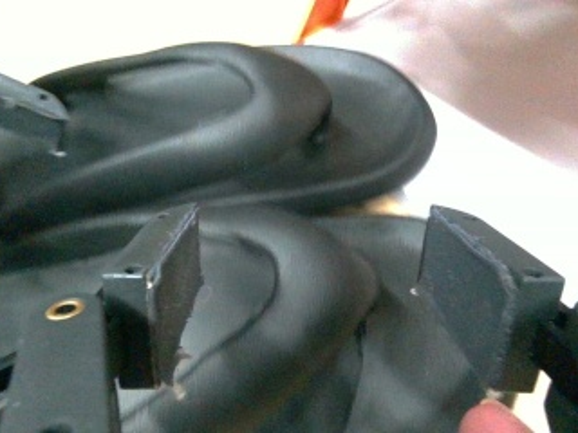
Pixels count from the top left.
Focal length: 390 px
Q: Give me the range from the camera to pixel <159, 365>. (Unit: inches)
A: 2.8 inches
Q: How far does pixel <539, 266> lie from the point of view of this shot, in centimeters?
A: 7.1 centimeters
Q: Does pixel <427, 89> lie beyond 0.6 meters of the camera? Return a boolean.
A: false
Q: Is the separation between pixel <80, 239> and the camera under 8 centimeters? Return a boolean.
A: false
